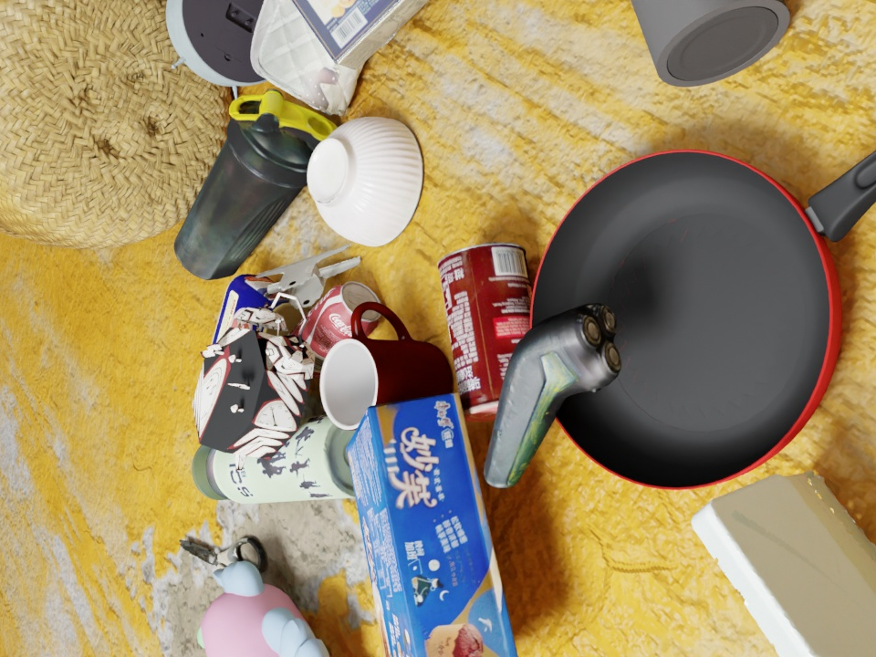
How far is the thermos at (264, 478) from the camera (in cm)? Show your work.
Edges: (191, 469), (347, 459)
Actual size across the view ≈ 14.9 cm
Size in pixels = sqrt((347 - 191)^2 + (469 - 459)^2) = 156 px
Focal length ≈ 840 px
Distance = focal length * actual size / size in pixels = 840 * 14.9 / 156 = 80.2 cm
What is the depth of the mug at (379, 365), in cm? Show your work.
Edges: (321, 402), (446, 356)
Actual size across the view ≈ 11.0 cm
Size in pixels = sqrt((446 - 321)^2 + (402 - 356)^2) = 133 px
Distance = focal length * actual size / size in pixels = 840 * 11.0 / 133 = 69.5 cm
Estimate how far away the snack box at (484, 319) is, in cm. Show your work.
Edges: (466, 248), (492, 414)
Actual size across the view ≈ 12.6 cm
Size in pixels = sqrt((492 - 466)^2 + (414 - 248)^2) = 168 px
Distance = focal length * actual size / size in pixels = 840 * 12.6 / 168 = 63.0 cm
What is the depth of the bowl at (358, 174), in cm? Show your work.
Edges: (364, 117), (365, 246)
Actual size across the view ≈ 11.5 cm
Size in pixels = sqrt((365 - 364)^2 + (246 - 117)^2) = 129 px
Distance = focal length * actual size / size in pixels = 840 * 11.5 / 129 = 74.9 cm
